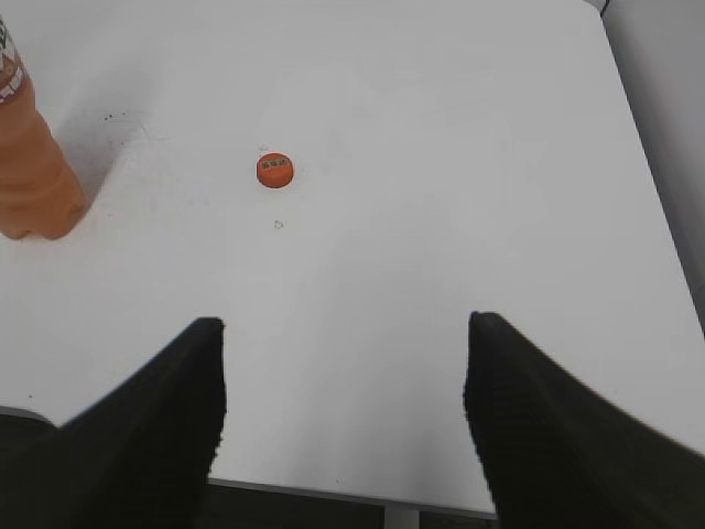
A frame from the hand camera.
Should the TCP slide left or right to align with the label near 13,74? left
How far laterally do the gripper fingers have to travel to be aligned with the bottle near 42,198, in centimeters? 20.2 centimeters to the left
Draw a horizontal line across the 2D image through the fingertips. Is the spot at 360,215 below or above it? above
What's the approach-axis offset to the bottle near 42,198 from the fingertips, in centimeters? 25.2 centimeters
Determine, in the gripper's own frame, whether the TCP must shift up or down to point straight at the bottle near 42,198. down
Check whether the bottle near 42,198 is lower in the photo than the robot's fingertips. no
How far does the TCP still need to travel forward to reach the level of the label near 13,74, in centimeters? 21.4 centimeters
